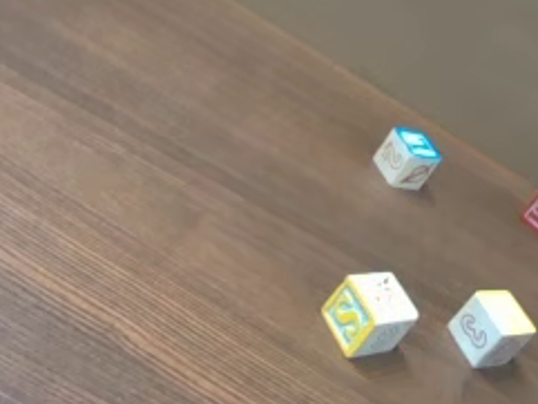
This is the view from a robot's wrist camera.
Measure the width of the small wooden cube at (369, 311) from the image. Answer in inches.
Answer: Around 1.5 in
what depth is the small wooden cube at (369, 311) at
Answer in inches.
Answer: Around 13.4 in
